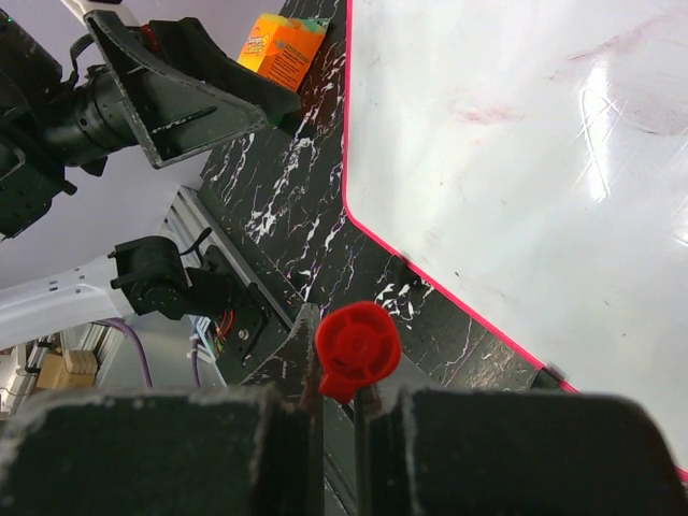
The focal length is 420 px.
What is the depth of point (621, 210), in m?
0.201
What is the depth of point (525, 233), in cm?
25.2
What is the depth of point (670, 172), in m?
0.179
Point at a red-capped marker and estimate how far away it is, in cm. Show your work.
Position in the image: (357, 338)
Edge pixels: (355, 303), (361, 386)
Apparent size = sqrt((361 - 355)^2 + (386 - 303)^2) = 83 px
True size ≈ 1.6 cm
Distance = focal length * true size / apparent size = 420 * 1.6 / 83 = 8.1 cm
